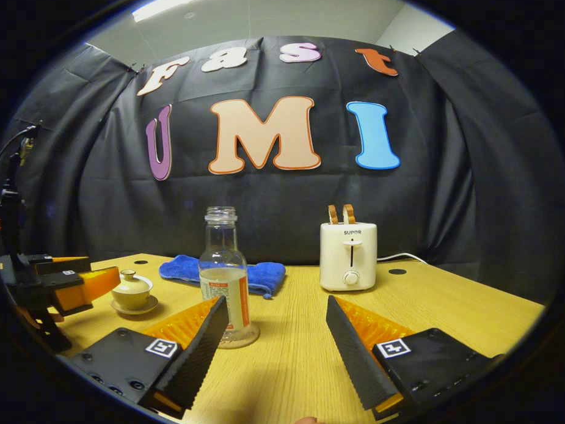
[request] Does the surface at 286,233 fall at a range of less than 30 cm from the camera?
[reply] no
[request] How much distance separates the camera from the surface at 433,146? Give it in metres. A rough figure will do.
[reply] 0.55 m
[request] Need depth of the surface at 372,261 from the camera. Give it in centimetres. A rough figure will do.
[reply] 38 cm
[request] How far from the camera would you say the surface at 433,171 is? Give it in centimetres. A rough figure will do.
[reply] 56 cm
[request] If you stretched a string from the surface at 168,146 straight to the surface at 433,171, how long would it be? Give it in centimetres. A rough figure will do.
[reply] 97 cm
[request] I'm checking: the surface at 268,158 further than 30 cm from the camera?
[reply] yes
